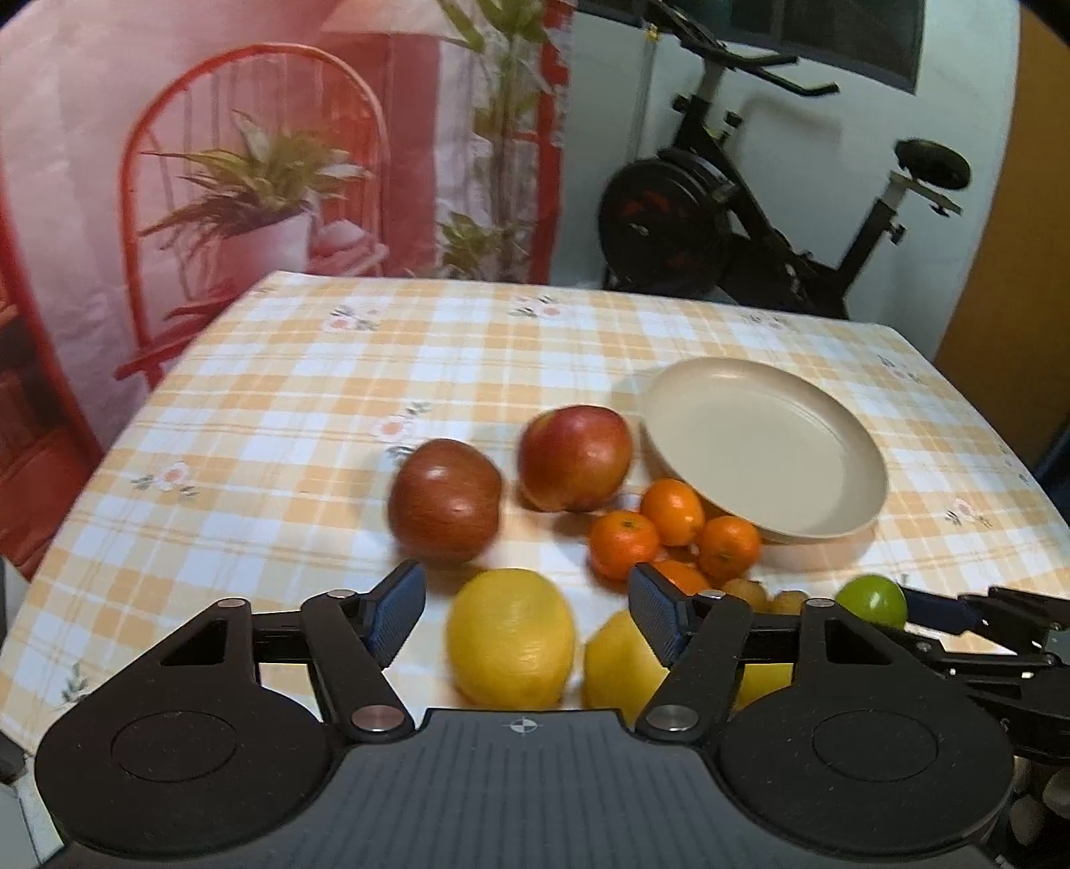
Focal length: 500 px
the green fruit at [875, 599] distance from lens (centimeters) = 18.8
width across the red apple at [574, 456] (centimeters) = 6.2
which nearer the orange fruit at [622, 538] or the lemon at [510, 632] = lemon
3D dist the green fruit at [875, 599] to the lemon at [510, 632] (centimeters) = 17.3
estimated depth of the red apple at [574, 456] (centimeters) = 26.1
